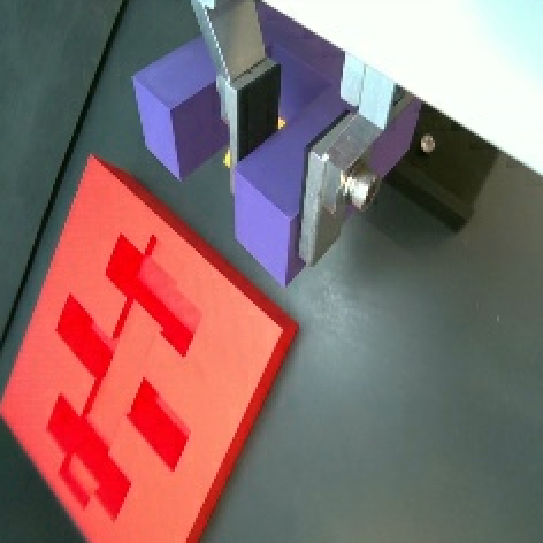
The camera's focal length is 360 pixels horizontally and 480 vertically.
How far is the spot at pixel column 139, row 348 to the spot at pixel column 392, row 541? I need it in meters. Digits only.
0.252

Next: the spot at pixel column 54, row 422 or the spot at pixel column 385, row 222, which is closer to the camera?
spot at pixel column 385, row 222

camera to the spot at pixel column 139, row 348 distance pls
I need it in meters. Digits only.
0.329

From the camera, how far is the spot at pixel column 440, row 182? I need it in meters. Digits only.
0.290

